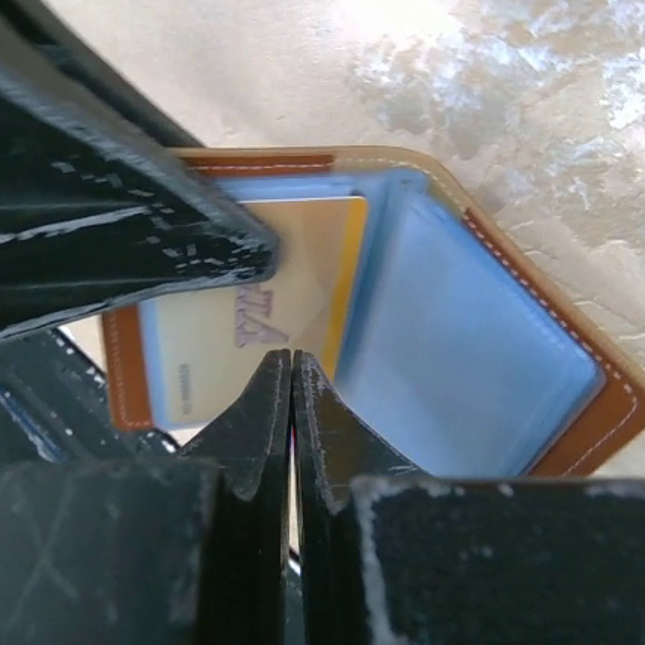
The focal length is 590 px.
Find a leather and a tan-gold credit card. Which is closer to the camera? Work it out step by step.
Leather: pixel (627, 404), depth ≈ 11.3 cm
Tan-gold credit card: pixel (198, 374), depth ≈ 17.2 cm
Compare the depths: 11.3 < 17.2
Closer: leather
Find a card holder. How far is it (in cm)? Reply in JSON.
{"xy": [542, 396], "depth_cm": 12.2}
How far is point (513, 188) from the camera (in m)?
0.185
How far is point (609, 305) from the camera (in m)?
0.175
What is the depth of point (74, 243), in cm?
12.5
